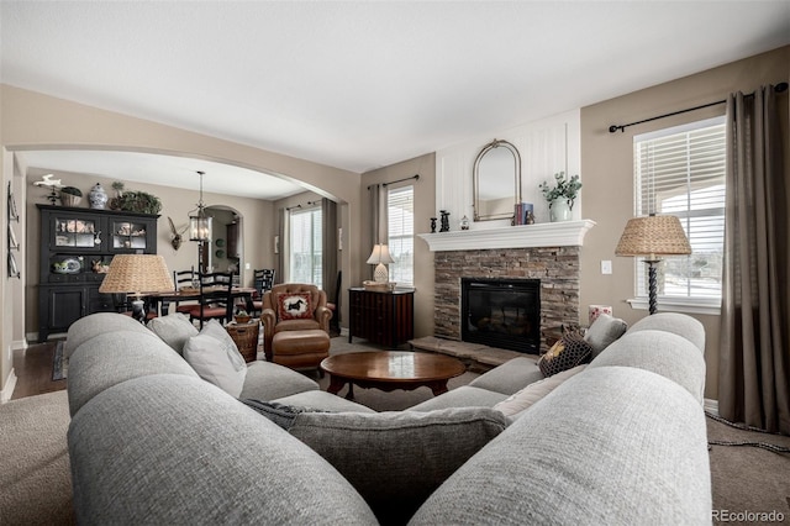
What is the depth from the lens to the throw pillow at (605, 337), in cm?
211.5
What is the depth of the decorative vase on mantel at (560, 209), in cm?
366.6
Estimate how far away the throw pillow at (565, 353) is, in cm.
210.9
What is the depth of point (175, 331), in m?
2.018
